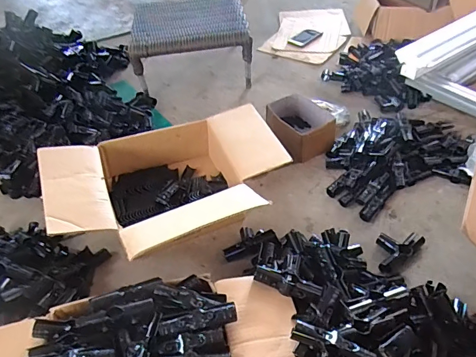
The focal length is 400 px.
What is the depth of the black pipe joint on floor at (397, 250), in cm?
93.9
